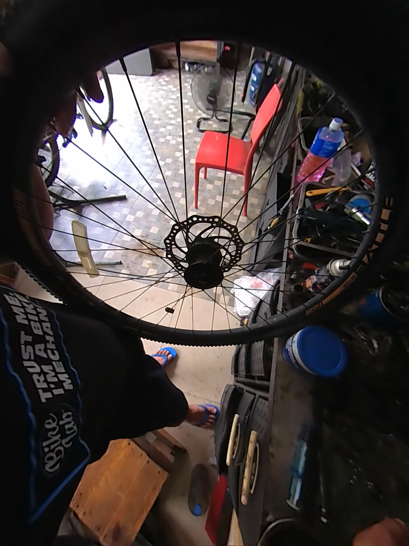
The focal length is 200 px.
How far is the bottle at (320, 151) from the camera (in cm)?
70.3
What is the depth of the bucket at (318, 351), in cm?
46.1
